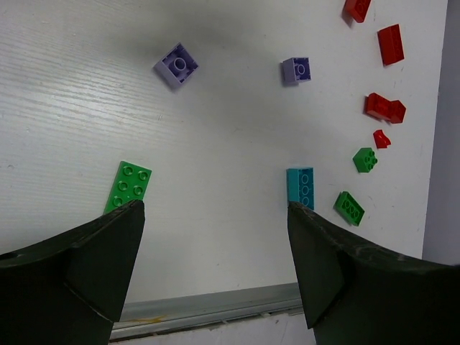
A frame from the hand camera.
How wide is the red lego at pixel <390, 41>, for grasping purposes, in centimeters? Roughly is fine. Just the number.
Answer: 4
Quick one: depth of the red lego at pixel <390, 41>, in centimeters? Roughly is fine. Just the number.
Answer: 50
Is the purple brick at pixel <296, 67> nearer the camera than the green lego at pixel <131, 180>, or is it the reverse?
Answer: green lego
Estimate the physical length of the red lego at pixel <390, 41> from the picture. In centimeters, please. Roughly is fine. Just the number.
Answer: 6
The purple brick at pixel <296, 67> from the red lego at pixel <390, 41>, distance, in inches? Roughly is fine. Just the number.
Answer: 10
